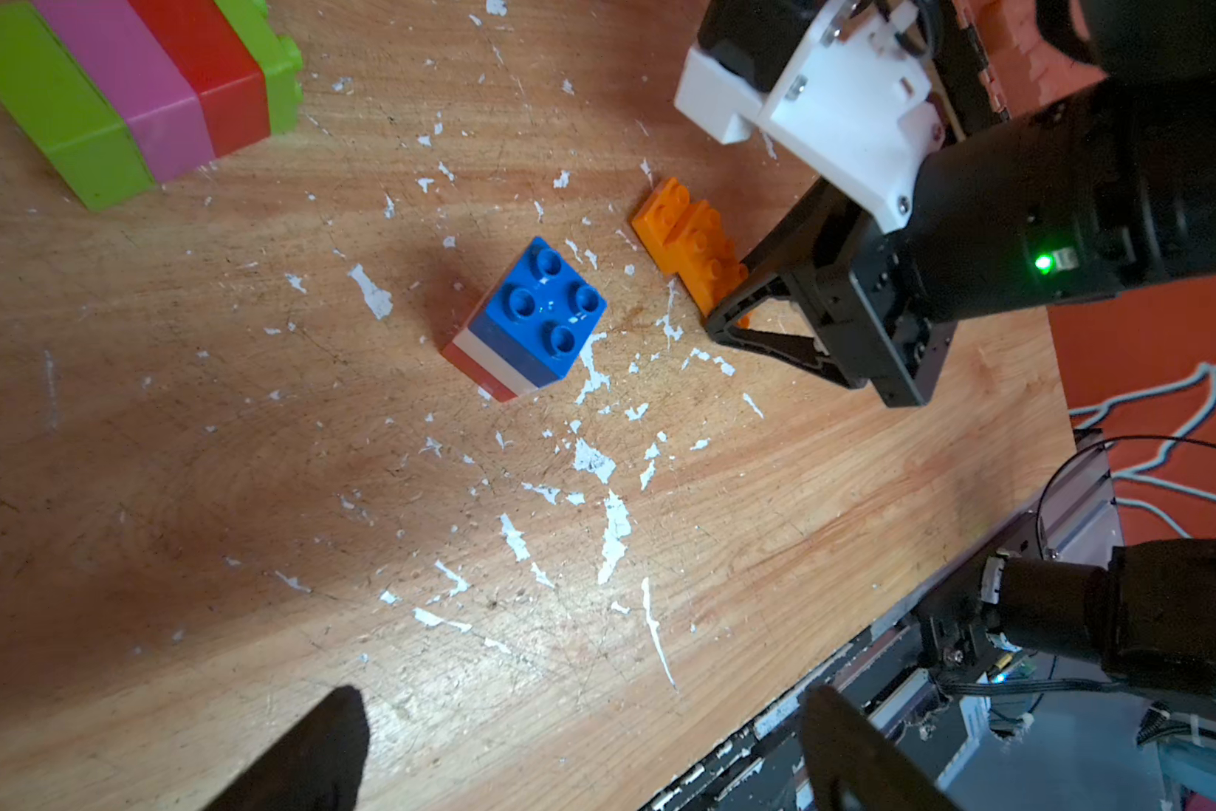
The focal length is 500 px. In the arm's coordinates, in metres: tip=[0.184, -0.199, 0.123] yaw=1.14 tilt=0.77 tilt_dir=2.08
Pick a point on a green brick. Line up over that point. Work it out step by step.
Green brick: pixel (4, 38)
Where the gripper would land: (438, 604)
Offset right in the picture ≈ -0.118 m
Offset up in the picture ≈ 0.140 m
Picture right, in the arm's axes = (cos(yaw), sin(yaw)) = (cos(1.14), sin(1.14)) = (0.418, 0.909)
Picture up, in the arm's axes = (-sin(yaw), cos(yaw)) = (-0.909, 0.418)
Move = offset right · picture right + offset up · picture up = -0.118 · (0.418, 0.909) + 0.140 · (-0.909, 0.418) = (-0.177, -0.049) m
Goal = tip + move = (0.184, -0.199) + (-0.177, -0.049) = (0.007, -0.248) m
Length of the move = √((-0.177)² + (-0.049)²) = 0.184 m
Already lined up (within 0.02 m)? 0.184 ≥ 0.02, so no
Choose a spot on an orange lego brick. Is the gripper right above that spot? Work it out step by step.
Orange lego brick: pixel (669, 201)
Where the gripper would land: (438, 604)
Offset right in the picture ≈ 0.103 m
Offset up in the picture ≈ 0.175 m
Picture right, in the arm's axes = (cos(yaw), sin(yaw)) = (cos(1.14), sin(1.14)) = (0.418, 0.909)
Picture up, in the arm's axes = (-sin(yaw), cos(yaw)) = (-0.909, 0.418)
Move = offset right · picture right + offset up · picture up = 0.103 · (0.418, 0.909) + 0.175 · (-0.909, 0.418) = (-0.116, 0.167) m
Goal = tip + move = (0.184, -0.199) + (-0.116, 0.167) = (0.068, -0.032) m
Length of the move = √((-0.116)² + 0.167²) = 0.203 m
Lined up (within 0.02 m)? 0.203 ≥ 0.02, so no
